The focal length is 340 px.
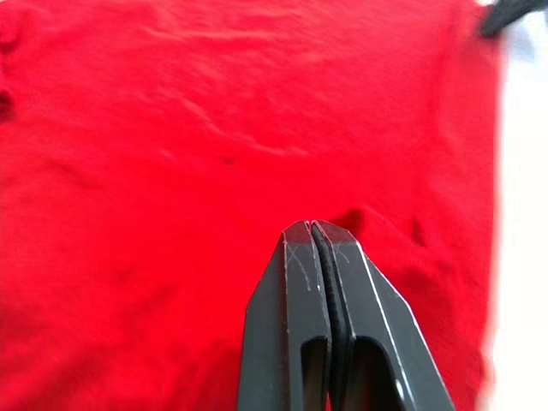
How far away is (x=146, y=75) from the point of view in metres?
0.218

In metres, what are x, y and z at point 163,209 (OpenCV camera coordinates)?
(-0.055, 0.002, 0.168)

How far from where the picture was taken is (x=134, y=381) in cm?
12.7

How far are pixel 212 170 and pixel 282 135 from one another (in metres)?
0.049

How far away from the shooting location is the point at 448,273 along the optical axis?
15.3cm

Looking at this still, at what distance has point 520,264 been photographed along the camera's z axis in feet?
0.581

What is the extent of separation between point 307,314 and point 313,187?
126mm

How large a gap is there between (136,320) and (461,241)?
0.155m

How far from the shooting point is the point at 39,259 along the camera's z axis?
5.78 inches

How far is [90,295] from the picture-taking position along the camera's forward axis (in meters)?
0.142

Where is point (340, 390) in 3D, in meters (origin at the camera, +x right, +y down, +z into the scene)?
(0.012, 0.035, 0.063)

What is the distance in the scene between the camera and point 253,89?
0.731 feet

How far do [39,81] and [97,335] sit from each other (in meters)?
0.162

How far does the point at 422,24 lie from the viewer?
273mm

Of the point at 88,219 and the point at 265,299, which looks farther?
the point at 88,219

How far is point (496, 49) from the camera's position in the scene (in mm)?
280

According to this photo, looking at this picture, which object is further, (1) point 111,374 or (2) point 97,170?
(2) point 97,170

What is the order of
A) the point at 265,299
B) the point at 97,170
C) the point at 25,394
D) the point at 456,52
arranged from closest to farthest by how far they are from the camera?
1. the point at 265,299
2. the point at 25,394
3. the point at 97,170
4. the point at 456,52

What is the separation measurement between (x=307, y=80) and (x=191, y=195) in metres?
0.119

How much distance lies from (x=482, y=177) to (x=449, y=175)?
0.068 ft

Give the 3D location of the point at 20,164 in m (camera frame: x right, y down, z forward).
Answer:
(-0.130, -0.020, 0.171)

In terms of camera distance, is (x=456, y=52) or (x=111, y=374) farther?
(x=456, y=52)

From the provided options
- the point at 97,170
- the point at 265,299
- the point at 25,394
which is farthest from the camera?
the point at 97,170
